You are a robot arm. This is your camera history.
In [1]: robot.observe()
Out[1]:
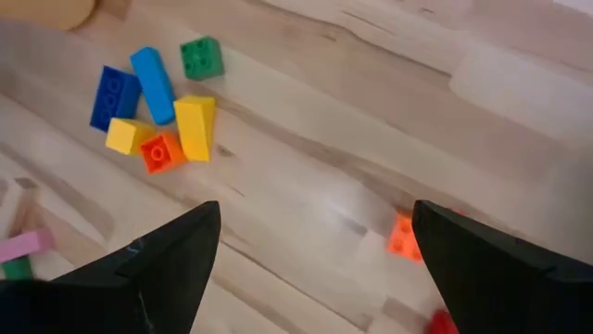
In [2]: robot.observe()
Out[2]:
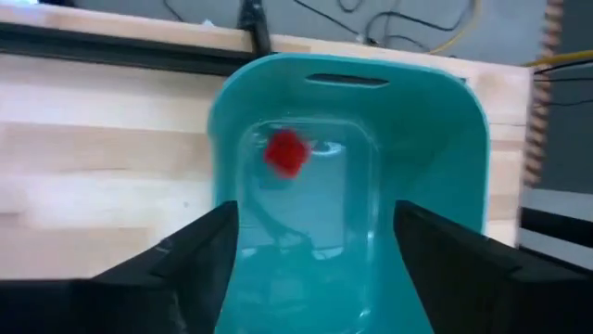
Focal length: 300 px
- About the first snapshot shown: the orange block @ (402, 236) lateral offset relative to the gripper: 7.6 centimeters right
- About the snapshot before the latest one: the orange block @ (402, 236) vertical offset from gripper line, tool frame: 8.3 centimeters down
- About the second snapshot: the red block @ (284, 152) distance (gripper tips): 16.4 centimeters
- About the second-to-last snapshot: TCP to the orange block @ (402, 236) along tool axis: 11.1 centimeters
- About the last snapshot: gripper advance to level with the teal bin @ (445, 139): 13.1 centimeters
